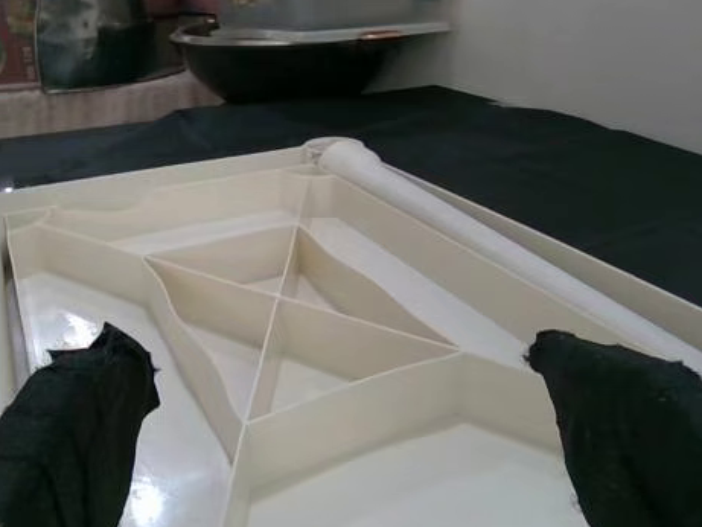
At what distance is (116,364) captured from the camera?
0.282 feet

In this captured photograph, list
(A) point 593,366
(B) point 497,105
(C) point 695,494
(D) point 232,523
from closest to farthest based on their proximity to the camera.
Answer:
1. (C) point 695,494
2. (A) point 593,366
3. (D) point 232,523
4. (B) point 497,105

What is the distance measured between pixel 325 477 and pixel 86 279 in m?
0.22

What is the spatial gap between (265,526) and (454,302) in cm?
19.0

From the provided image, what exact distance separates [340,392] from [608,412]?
0.564 ft

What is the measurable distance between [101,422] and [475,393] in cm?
21.7

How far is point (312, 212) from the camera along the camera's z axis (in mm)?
491

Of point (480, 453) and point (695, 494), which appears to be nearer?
point (695, 494)

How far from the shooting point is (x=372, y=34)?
0.85m

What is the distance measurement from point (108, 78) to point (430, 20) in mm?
561

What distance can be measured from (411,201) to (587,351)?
35.2cm

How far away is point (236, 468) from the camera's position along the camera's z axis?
0.21 metres

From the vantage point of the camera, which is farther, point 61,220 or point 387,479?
point 61,220

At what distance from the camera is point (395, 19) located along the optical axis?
0.90m

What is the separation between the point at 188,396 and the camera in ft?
0.93

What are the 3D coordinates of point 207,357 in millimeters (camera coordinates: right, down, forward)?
(-62, 41, 268)

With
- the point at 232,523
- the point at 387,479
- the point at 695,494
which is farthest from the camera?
the point at 387,479

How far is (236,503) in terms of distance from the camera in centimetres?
20.8

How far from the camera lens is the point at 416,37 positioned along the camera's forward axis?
93.9 centimetres

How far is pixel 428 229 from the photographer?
16.14 inches

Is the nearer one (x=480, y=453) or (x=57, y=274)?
(x=480, y=453)

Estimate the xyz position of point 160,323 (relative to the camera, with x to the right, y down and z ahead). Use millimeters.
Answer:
(-105, 33, 338)

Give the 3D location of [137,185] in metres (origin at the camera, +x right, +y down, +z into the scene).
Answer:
(-0.169, -0.062, 0.489)
